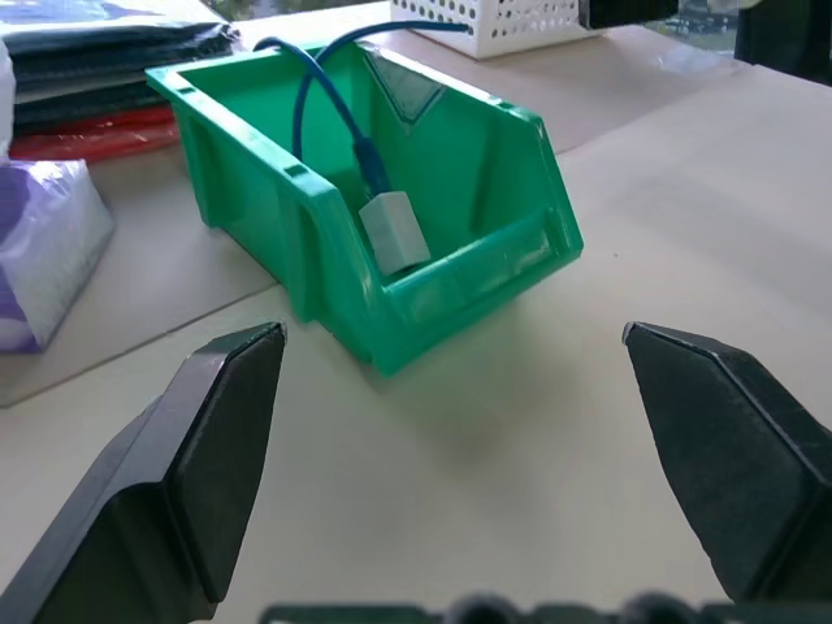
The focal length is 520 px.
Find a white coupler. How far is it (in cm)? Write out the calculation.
Pixel: (393, 230)
Endpoints: (379, 194), (406, 267)
Apparent span = sqrt((406 - 379)^2 + (267 - 194)^2) = 78 px
Real span ≈ 3.8 cm
Depth = focal length * real span / apparent span = 520 * 3.8 / 78 = 25.3 cm
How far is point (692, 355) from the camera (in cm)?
8.4
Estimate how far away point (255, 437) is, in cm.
8.5
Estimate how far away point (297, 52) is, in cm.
25.6
